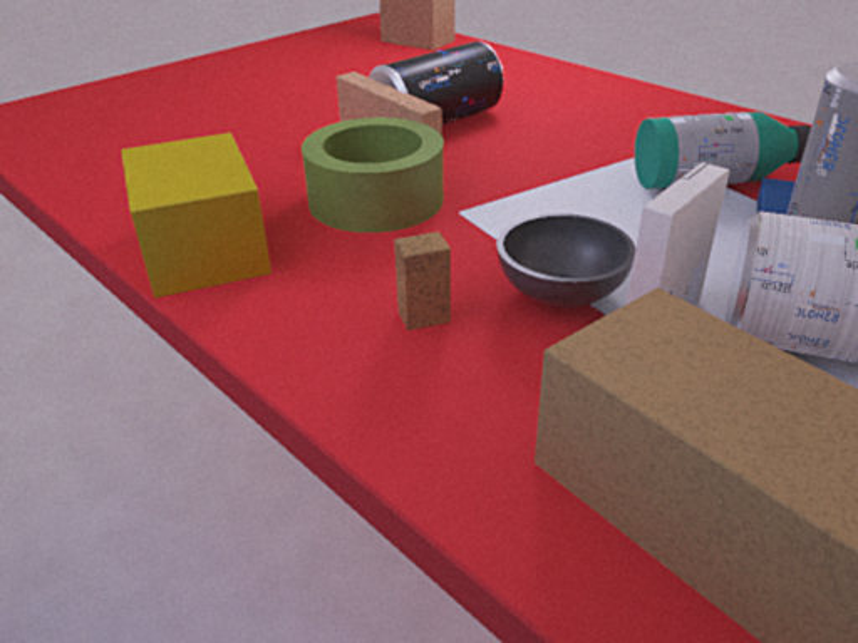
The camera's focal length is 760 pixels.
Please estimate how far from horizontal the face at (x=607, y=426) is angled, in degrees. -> 90
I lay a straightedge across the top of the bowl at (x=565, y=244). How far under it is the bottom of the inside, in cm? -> 3.2
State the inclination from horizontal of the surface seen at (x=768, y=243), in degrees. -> 29
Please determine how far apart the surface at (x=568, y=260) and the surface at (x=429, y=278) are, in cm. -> 11.2
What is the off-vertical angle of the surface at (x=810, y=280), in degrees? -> 35
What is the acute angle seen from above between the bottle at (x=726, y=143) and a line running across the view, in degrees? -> 6
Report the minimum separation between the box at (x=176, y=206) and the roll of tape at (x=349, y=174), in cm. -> 4.7
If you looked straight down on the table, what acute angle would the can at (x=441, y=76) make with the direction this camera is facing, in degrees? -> 52
